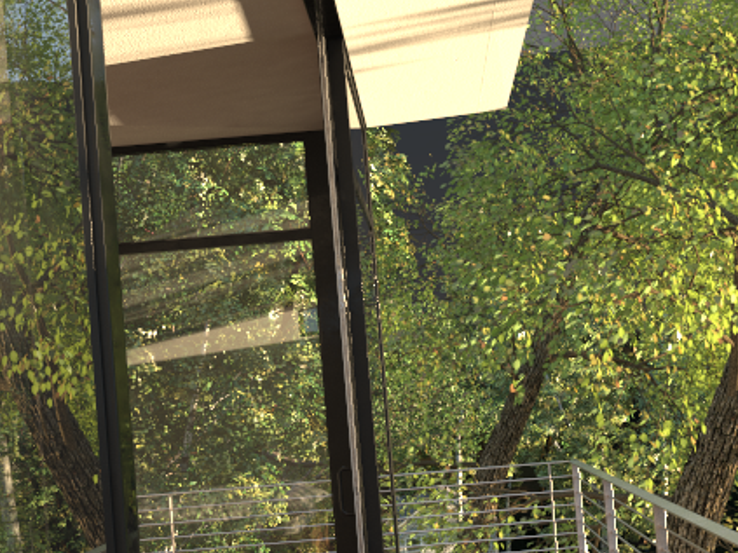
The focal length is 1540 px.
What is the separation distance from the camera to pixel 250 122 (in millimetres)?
6644

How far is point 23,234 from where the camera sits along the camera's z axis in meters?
0.88

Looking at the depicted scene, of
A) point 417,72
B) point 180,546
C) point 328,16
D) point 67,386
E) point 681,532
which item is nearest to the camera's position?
point 67,386

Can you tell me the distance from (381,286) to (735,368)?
29.1 ft

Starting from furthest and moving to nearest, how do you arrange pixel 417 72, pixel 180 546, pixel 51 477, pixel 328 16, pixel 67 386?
pixel 180 546 → pixel 417 72 → pixel 328 16 → pixel 67 386 → pixel 51 477

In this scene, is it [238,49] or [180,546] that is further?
[180,546]

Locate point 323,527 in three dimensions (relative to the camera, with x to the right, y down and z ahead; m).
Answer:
(-0.21, 1.16, 7.08)

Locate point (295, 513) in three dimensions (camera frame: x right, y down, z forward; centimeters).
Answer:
(-34, 109, 710)

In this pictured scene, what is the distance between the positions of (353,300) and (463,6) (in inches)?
44.7

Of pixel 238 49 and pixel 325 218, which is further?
pixel 325 218

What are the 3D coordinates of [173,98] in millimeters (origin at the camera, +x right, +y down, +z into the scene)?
(-729, -667, 5851)

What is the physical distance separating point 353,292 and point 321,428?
1.90 metres

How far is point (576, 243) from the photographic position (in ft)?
40.9

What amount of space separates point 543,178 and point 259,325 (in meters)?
5.03

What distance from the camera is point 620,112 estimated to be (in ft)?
39.8

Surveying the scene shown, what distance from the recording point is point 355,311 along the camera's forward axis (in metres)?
5.33

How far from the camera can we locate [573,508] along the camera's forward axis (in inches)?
1675

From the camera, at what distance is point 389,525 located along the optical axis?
625 cm

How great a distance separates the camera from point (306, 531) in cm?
709

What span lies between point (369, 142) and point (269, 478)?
20.1 m

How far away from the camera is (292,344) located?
716 centimetres

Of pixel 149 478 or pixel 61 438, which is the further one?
pixel 149 478

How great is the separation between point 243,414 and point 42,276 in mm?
6267
